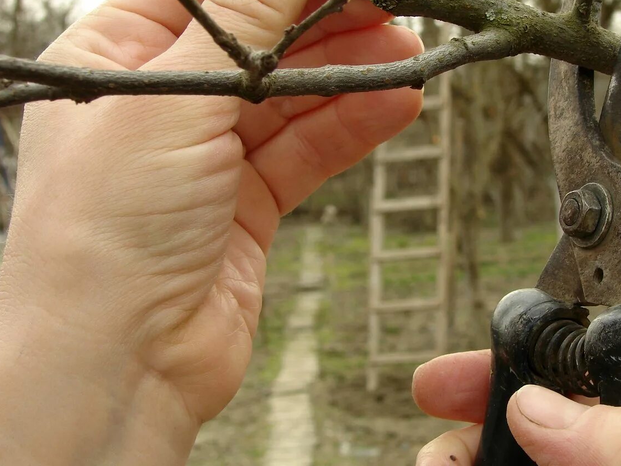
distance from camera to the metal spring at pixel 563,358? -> 335 mm.
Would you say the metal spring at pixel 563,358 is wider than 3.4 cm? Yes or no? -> No.
